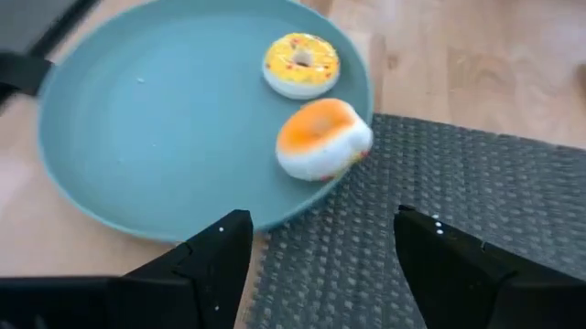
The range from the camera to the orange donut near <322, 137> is 15 centimeters.
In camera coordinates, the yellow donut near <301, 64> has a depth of 19 centimeters.
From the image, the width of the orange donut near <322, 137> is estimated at 5 centimeters.
